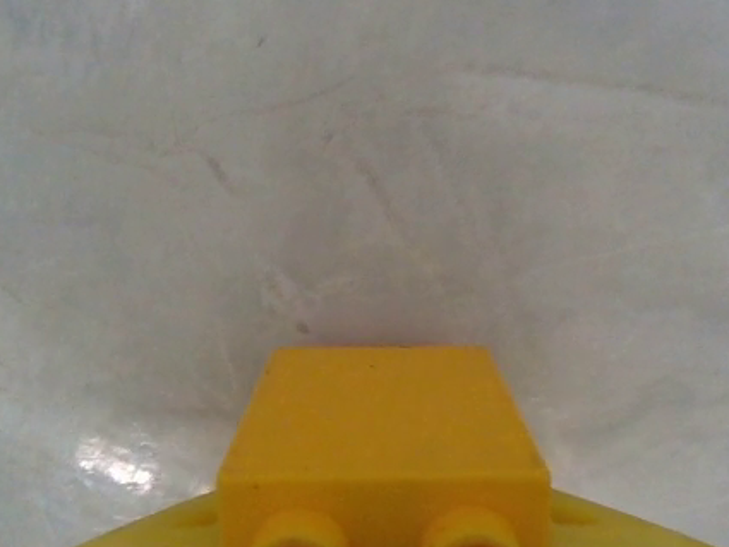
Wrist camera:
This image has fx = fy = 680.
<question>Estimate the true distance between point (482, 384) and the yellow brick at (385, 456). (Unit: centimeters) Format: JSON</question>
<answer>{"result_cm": 2.3}</answer>
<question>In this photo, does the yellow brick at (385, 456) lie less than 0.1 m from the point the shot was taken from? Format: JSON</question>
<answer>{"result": true}</answer>
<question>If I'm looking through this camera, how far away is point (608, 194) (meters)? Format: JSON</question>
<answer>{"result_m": 0.103}</answer>
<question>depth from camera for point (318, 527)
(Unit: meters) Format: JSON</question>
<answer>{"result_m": 0.065}</answer>
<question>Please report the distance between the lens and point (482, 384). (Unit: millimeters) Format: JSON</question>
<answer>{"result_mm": 84}</answer>
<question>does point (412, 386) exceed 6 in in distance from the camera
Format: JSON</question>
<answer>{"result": false}</answer>
